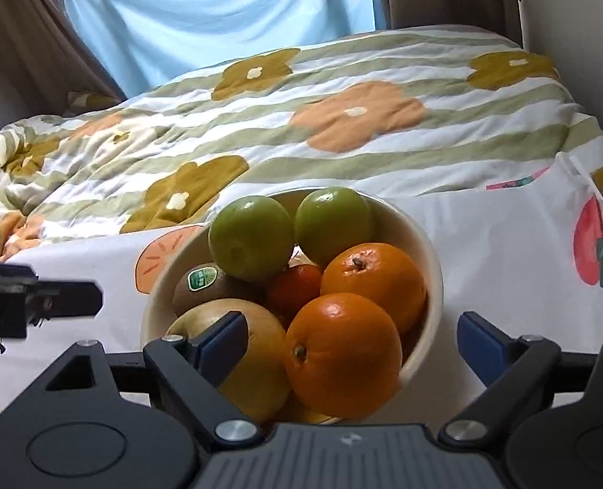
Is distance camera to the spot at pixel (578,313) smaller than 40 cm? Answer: yes
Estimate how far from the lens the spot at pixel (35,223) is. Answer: approximately 91.2 cm
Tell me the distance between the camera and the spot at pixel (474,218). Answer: approximately 27.6 cm
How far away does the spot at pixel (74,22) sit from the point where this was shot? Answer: approximately 131.1 cm
